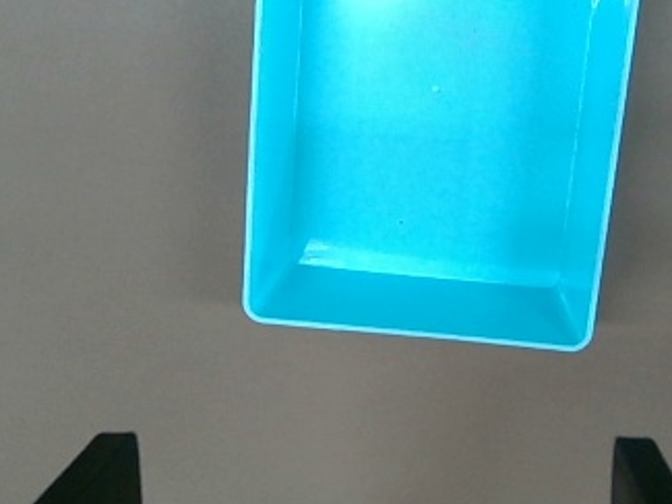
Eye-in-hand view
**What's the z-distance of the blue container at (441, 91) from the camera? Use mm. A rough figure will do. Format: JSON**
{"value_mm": 605}

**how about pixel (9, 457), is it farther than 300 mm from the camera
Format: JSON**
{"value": true}

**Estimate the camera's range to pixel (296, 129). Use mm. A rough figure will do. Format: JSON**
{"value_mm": 627}

